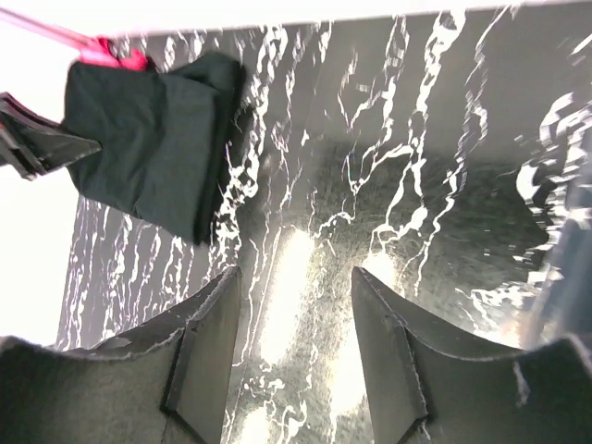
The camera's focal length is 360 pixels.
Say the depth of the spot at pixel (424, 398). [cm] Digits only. 6.5
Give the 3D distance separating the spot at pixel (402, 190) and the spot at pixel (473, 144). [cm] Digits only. 7.0
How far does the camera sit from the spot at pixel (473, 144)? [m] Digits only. 0.299
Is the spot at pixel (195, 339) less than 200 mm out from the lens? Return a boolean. True
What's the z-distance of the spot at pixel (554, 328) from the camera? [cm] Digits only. 26.1
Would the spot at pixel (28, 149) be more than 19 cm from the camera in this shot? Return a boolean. True
